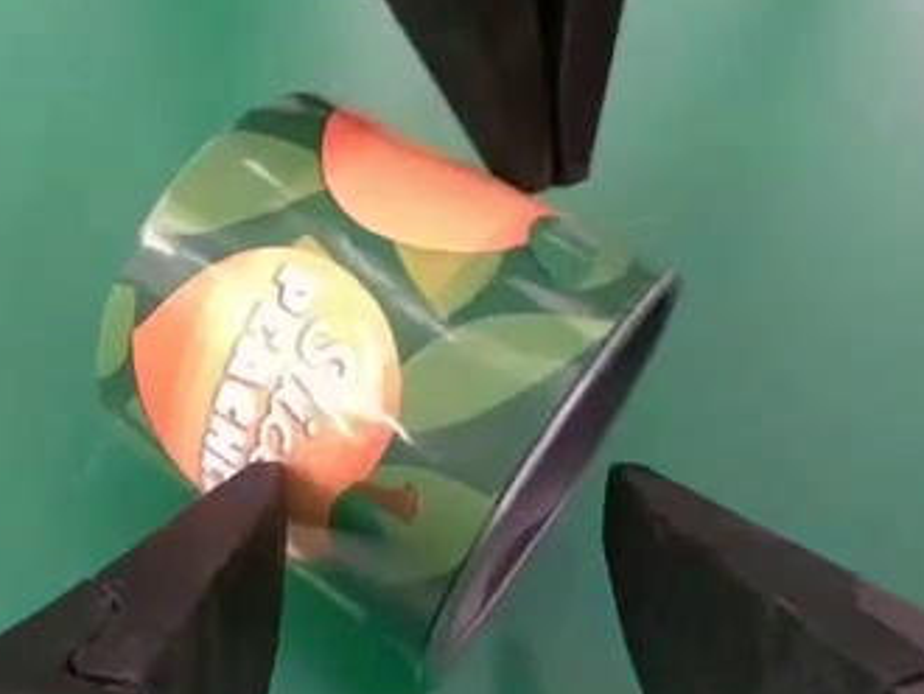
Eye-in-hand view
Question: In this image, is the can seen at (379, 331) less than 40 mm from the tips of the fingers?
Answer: yes

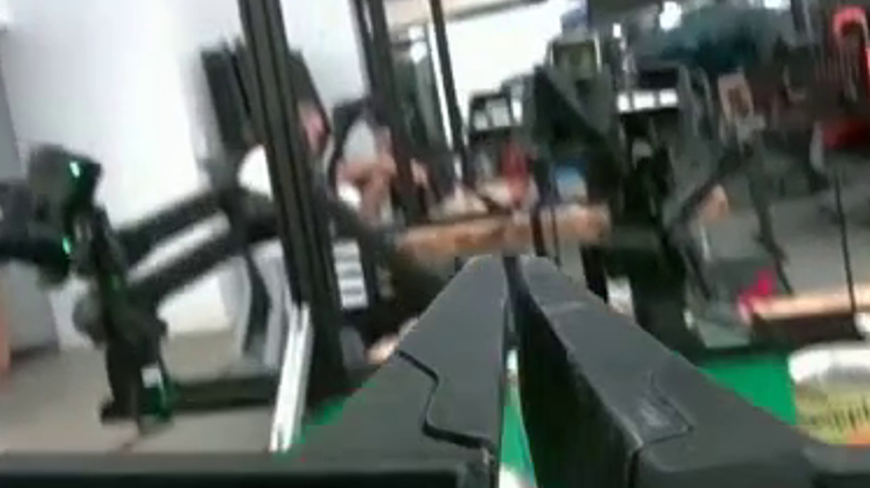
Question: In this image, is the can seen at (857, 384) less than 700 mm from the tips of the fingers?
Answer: yes

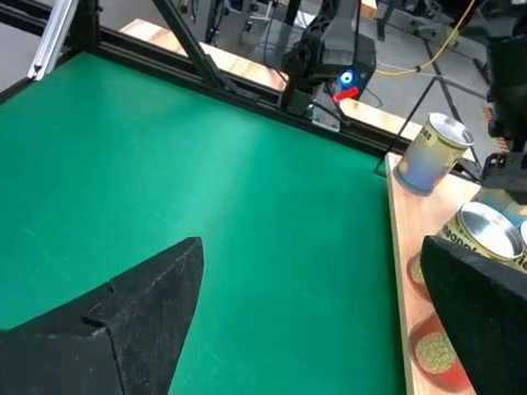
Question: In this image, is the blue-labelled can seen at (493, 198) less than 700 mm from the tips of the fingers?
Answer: yes

